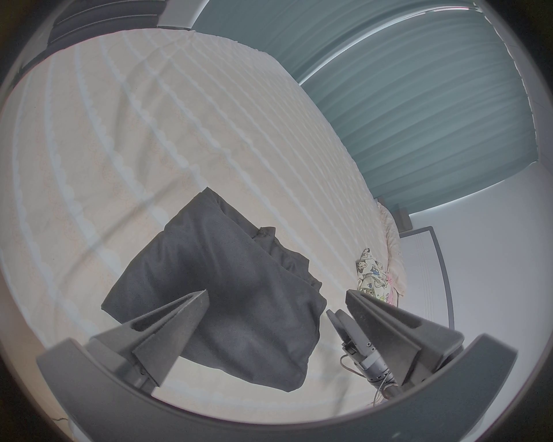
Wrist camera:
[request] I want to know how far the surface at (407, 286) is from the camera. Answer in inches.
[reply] 36.4 inches
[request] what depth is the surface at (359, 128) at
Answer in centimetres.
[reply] 111.4 centimetres
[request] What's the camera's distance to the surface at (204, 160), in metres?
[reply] 0.218 metres
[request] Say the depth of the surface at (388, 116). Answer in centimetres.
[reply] 91.9 centimetres
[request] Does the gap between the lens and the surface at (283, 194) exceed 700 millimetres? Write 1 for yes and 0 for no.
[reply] 0
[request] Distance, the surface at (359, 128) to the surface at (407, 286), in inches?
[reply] 56.5 inches
